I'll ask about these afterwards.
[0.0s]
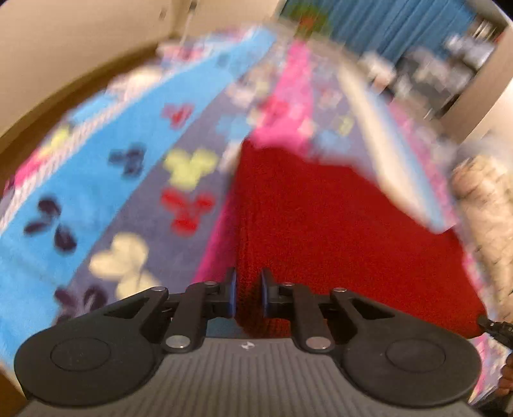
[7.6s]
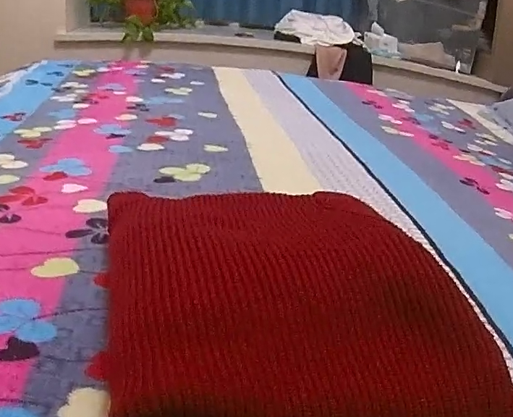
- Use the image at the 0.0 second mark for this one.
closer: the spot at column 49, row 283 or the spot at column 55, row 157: the spot at column 49, row 283
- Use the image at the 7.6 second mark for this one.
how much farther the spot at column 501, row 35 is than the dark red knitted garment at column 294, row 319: 199cm
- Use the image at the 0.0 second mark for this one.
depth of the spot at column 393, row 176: 57cm
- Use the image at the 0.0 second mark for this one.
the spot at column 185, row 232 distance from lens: 25cm
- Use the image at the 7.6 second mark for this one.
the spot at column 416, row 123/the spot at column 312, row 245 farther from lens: the spot at column 416, row 123
